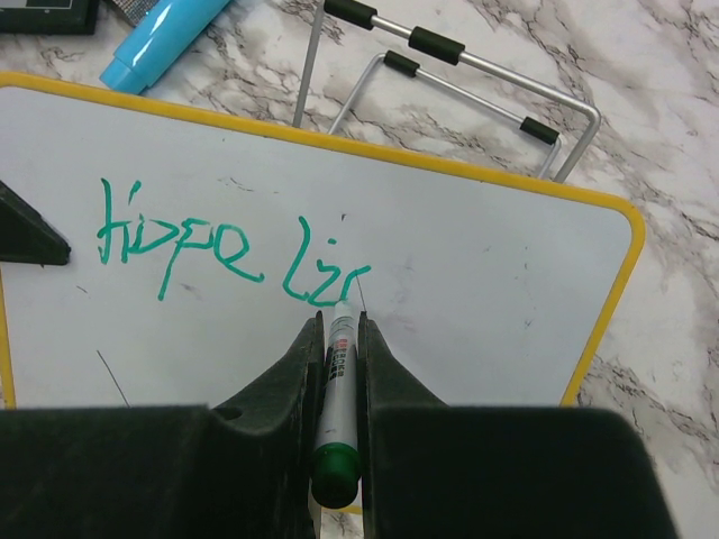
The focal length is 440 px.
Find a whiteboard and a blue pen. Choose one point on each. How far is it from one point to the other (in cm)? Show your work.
Whiteboard: at (492, 277), depth ≈ 20.0 cm
Blue pen: at (173, 23), depth ≈ 32.3 cm
Difference in the image plane ≈ 27.3 cm
Depth difference = 32.3 - 20.0 = 12.3 cm
Distance = √(difference in the image plane² + depth difference²) = √(27.3² + 12.3²) = 29.9 cm
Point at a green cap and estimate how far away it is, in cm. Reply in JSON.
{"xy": [335, 460], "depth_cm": 8.0}
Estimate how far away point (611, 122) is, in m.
0.320
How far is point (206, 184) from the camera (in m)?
0.189
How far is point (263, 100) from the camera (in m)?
0.335
